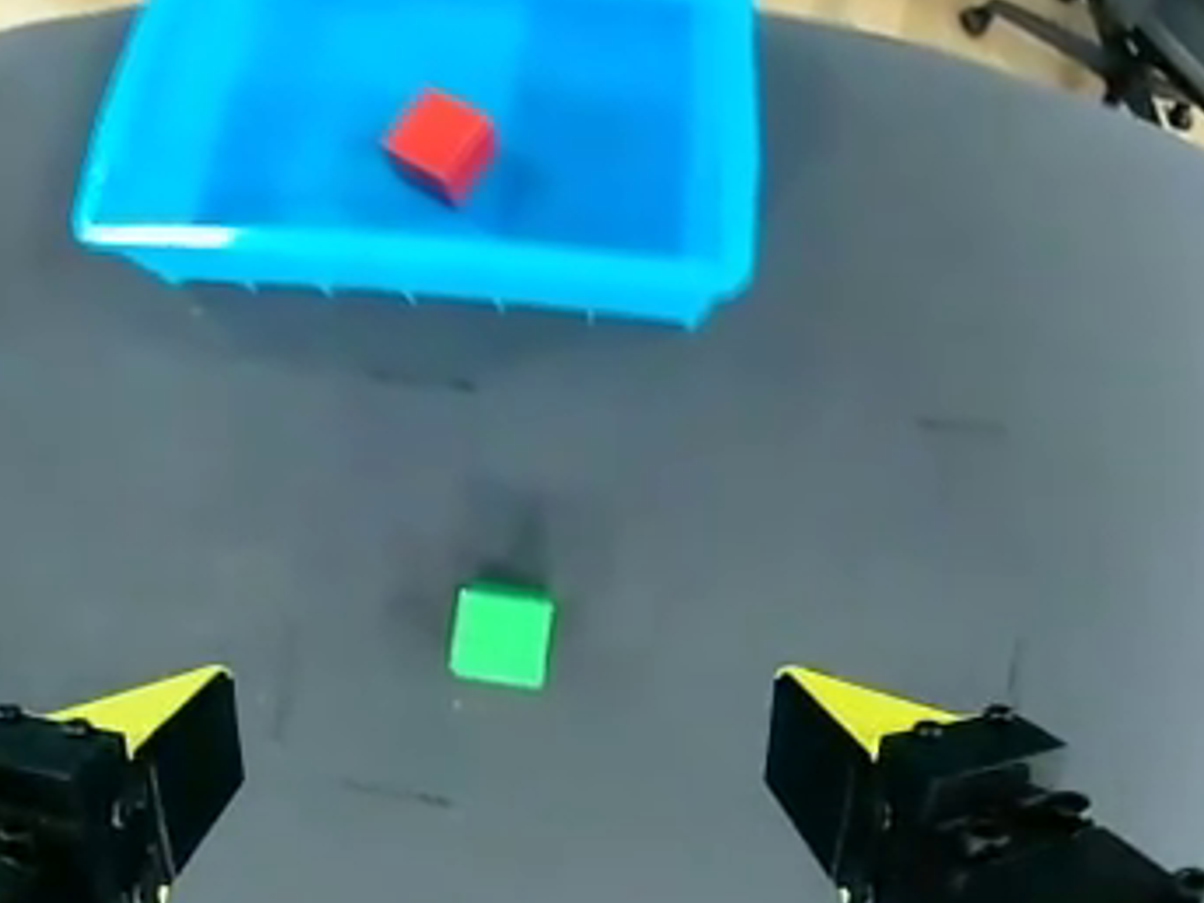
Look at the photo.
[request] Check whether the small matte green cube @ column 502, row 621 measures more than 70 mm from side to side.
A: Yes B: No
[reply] B
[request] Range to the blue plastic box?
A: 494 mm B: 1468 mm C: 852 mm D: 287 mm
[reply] D
